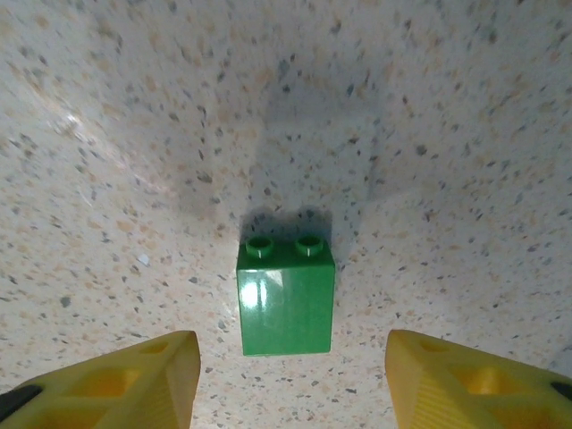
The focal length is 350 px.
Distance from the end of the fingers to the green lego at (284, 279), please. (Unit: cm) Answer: About 2.4 centimeters
